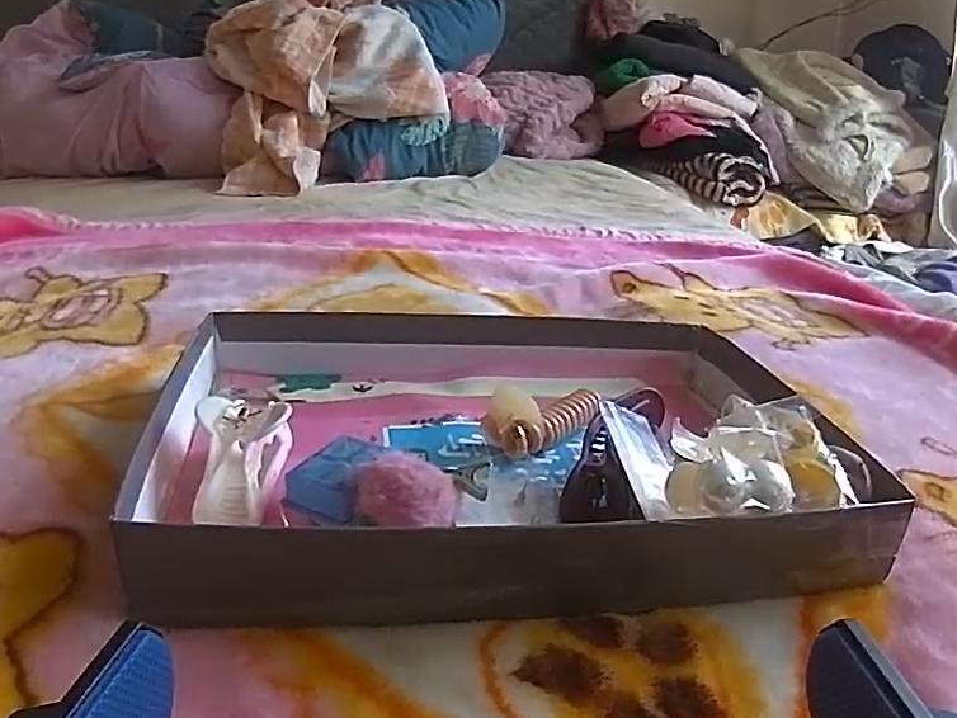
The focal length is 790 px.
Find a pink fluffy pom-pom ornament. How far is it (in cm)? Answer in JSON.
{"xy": [405, 487], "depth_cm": 27.1}
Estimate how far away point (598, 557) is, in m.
0.254
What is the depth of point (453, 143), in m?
1.295
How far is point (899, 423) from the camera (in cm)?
45.1
